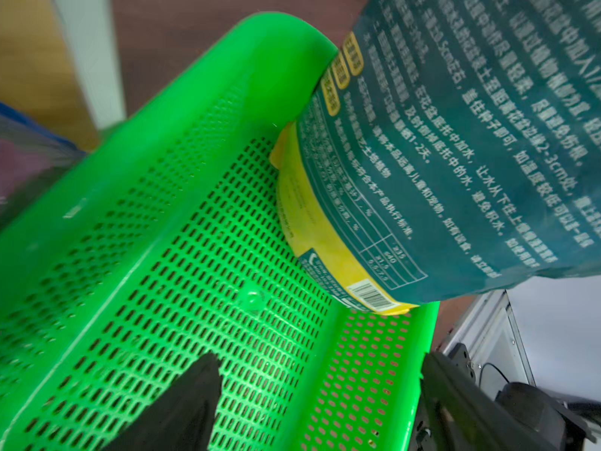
<question>Which of the point at (503, 354) or the point at (383, 356) is the shorter distance from the camera? Answer in JSON.</question>
<answer>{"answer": "point at (383, 356)"}</answer>
<question>What's the straight distance from the point at (374, 84) over to the point at (197, 159) (mm)? Answer in JSON.</question>
<answer>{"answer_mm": 140}</answer>
<question>If I drew a straight line from the point at (503, 354) to the point at (227, 91), how long would it be (mm)? Answer in JSON.</question>
<answer>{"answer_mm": 640}</answer>
<question>Length of the straight line joining the point at (383, 356) and the point at (571, 266) (mm)? Answer in JSON.</question>
<answer>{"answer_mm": 165}</answer>
<question>Taking 57 mm as the threshold, is the point at (374, 84) beyond it from the camera? Answer in JSON.</question>
<answer>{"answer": true}</answer>
<question>Which of these two is further from the camera: the point at (197, 159), the point at (456, 31)? Answer in JSON.</question>
<answer>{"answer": "point at (197, 159)"}</answer>
<question>Estimate the distance from the camera to the point at (227, 91). Measure in mm. Answer in JSON.</question>
<answer>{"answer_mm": 177}</answer>
<question>Depth to the point at (571, 266), please. Measure in mm. Answer in JSON.</question>
<answer>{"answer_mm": 105}</answer>
